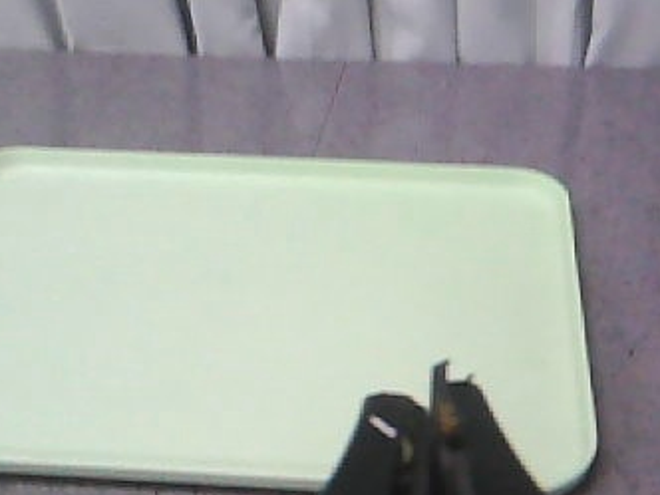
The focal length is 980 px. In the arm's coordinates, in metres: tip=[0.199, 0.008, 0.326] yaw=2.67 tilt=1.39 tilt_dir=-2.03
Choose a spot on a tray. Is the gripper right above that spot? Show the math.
Tray: pixel (106, 315)
Where the gripper would land: below the image
Gap right in the image: about -0.167 m
Gap up in the image: about 0.311 m
Image right, in the arm's axes = (cos(yaw), sin(yaw)) = (cos(2.67), sin(2.67)) = (-0.891, 0.454)
Image up, in the arm's axes = (-sin(yaw), cos(yaw)) = (-0.454, -0.891)
Move = gap right * image right + gap up * image up = -0.167 * (-0.891, 0.454) + 0.311 * (-0.454, -0.891) = (0.008, -0.353) m
Goal = tip + move = (0.199, 0.008) + (0.008, -0.353) = (0.207, -0.345) m
Distance to move = sqrt(0.008^2 + (-0.353)^2) = 0.353 m
Lined up (within 0.02 m)? 0.353 >= 0.02, so no
